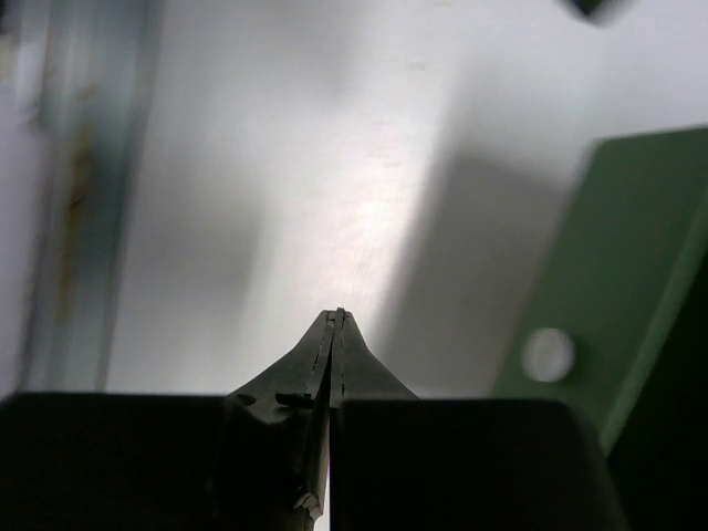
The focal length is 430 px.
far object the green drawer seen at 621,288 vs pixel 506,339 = pixel 506,339
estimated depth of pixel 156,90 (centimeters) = 21.6
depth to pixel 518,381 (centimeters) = 19.3
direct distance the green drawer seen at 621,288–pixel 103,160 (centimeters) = 24.4
